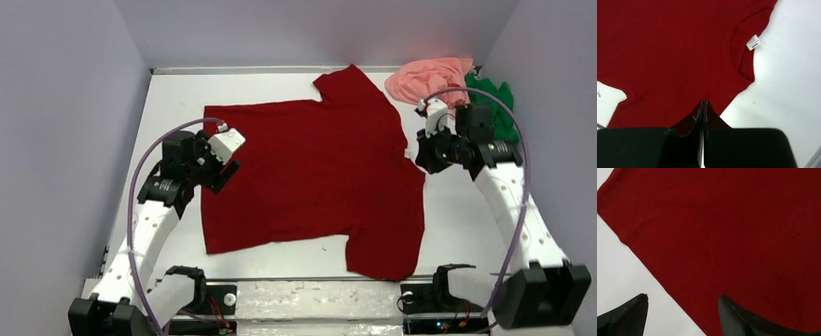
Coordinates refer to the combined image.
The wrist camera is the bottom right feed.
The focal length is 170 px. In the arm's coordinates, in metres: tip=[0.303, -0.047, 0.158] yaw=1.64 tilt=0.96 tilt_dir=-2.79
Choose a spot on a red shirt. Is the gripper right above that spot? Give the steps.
Red shirt: at (732, 231)
Going straight down, the gripper lands at: (718, 288)
Gap right in the image: about 0.024 m
Gap up in the image: about 0.090 m
Image right, in the arm's axes = (cos(yaw), sin(yaw)) = (cos(1.64), sin(1.64)) = (-0.069, 0.998)
Image up, in the arm's axes = (-sin(yaw), cos(yaw)) = (-0.998, -0.069)
Move = gap right * image right + gap up * image up = 0.024 * (-0.069, 0.998) + 0.090 * (-0.998, -0.069) = (-0.091, 0.018) m
New position = tip + move = (0.303, -0.047) + (-0.091, 0.018) = (0.212, -0.029) m
Distance to move = sqrt((-0.091)^2 + 0.018^2) = 0.093 m
Lined up (within 0.02 m)? 0.093 >= 0.02, so no
